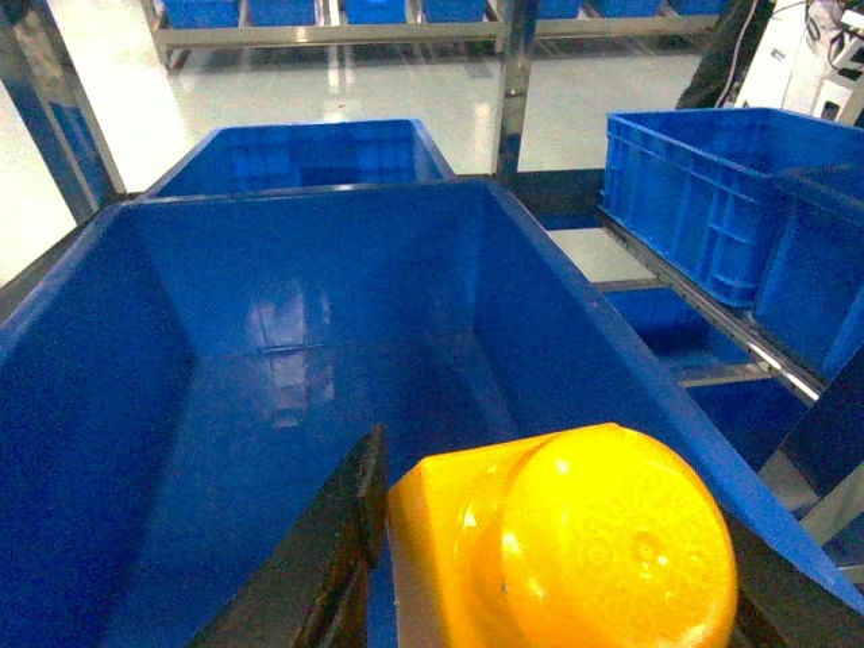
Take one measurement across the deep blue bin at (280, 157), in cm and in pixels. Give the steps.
True span ≈ 33.1 cm
Edges: (177, 164), (438, 148)
Span in the image = √((438 − 177)² + (164 − 148)²) = 261 px
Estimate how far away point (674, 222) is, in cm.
77.0
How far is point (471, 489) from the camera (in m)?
0.079
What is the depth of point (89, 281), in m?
0.402
